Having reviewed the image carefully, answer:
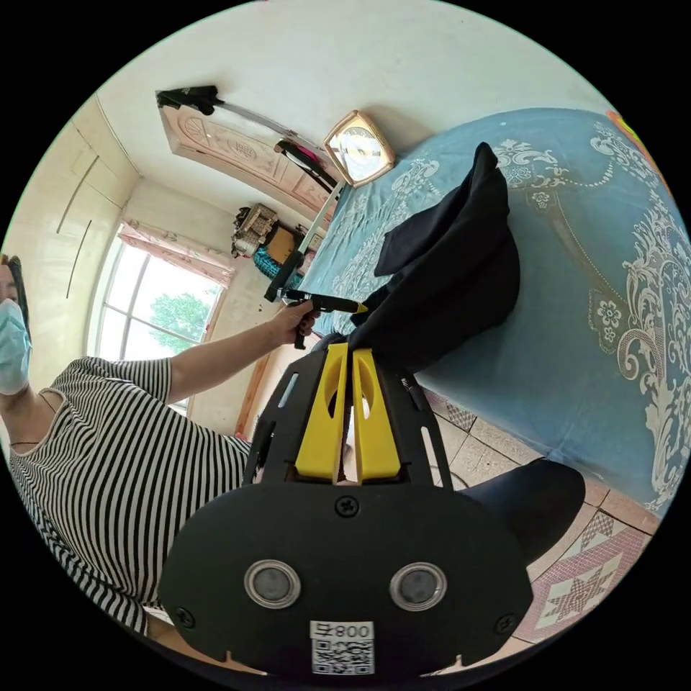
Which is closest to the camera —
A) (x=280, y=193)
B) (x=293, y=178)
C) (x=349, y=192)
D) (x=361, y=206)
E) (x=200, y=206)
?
(x=361, y=206)

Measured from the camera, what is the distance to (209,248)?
253.9 centimetres

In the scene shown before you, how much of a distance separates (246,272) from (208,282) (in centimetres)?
68.9

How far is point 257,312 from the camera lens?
3257 mm

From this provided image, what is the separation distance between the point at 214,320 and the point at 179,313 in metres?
0.697

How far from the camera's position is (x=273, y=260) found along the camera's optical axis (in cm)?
249.4

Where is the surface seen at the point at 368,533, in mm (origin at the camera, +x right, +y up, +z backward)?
(5, -46, -39)

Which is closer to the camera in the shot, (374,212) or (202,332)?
(374,212)

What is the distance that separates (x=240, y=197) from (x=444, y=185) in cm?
267.6

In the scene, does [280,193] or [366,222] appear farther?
[280,193]

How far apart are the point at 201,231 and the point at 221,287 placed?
1.015 metres

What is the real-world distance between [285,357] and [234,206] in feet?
8.016

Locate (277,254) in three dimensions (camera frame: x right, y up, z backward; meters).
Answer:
(-0.950, 1.296, -2.413)

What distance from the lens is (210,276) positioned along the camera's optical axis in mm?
2636

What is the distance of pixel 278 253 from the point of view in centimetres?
242.1

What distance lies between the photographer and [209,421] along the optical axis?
3.243 metres

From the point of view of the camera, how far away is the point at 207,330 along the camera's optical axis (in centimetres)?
293.3

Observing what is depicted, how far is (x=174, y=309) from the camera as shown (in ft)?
8.649

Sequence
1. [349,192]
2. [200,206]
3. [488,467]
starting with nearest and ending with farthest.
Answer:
[488,467]
[349,192]
[200,206]

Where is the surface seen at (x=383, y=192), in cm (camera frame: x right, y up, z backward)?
(15.9, 73.9, -76.1)

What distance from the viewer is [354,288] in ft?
2.098

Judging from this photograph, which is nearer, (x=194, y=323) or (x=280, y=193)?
(x=280, y=193)

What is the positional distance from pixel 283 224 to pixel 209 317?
194.6cm
